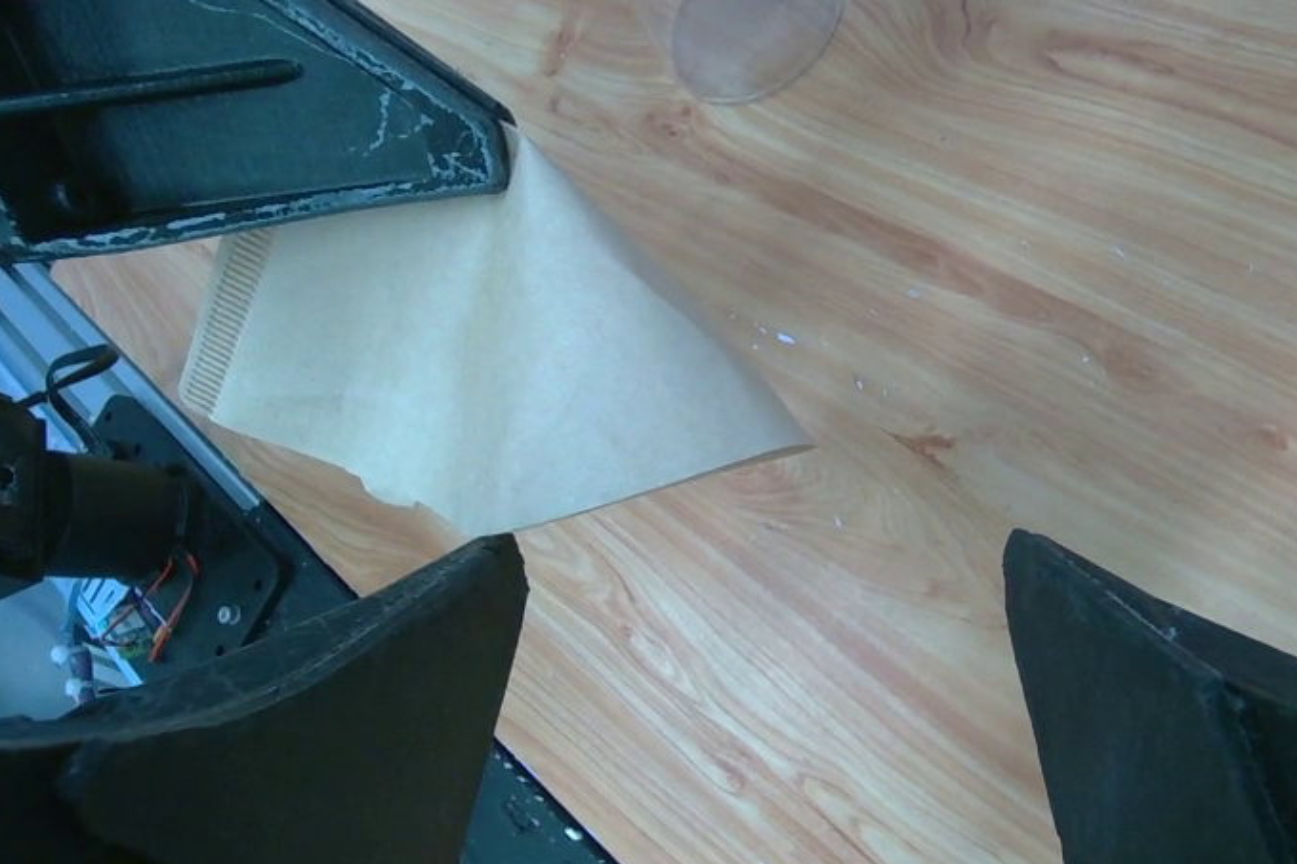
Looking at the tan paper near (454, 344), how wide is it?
62 mm
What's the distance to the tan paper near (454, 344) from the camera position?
160 mm
